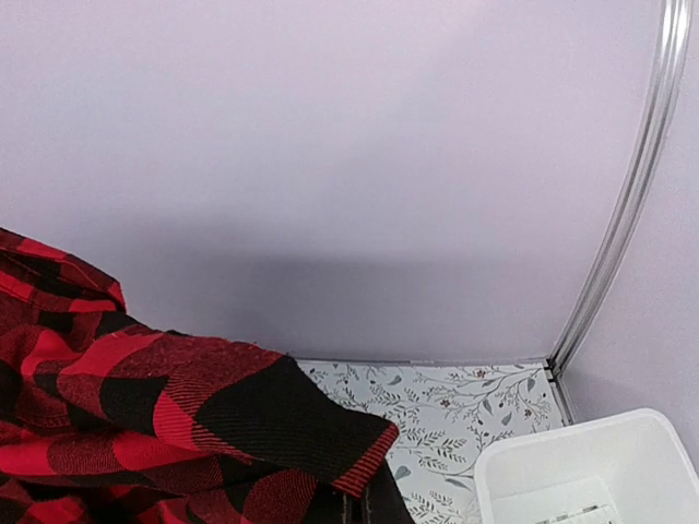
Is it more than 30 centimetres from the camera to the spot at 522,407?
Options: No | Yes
Yes
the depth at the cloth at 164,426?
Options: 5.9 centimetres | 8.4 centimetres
8.4 centimetres
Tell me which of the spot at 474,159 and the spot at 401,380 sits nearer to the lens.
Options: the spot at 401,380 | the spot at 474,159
the spot at 474,159
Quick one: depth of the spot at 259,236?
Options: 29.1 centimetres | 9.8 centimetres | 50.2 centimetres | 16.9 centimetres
50.2 centimetres
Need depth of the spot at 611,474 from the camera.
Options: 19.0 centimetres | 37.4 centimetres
37.4 centimetres
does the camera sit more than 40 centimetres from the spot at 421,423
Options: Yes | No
Yes
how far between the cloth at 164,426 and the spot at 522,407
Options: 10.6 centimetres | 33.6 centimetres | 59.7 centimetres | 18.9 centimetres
59.7 centimetres
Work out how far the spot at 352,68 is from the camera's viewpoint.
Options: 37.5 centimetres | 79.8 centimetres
37.5 centimetres
